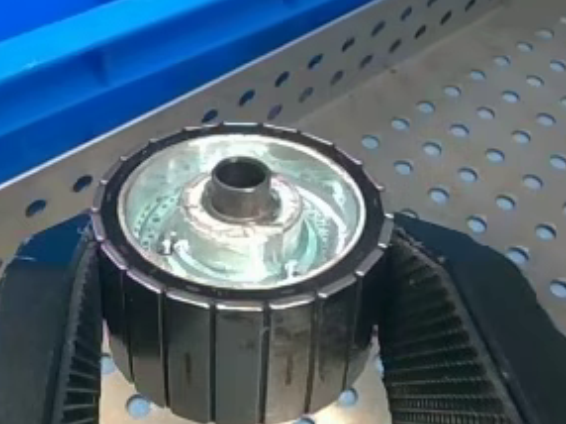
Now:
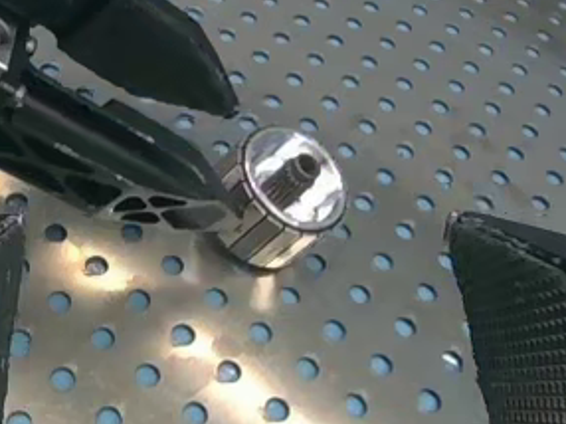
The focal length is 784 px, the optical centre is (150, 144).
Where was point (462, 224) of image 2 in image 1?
on the gripper
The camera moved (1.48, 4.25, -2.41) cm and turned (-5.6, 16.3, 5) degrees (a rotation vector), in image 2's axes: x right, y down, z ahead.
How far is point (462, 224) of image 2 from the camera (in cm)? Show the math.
In image 1: it moves with the camera, so can't triangulate
Depth ≈ 10.0 cm
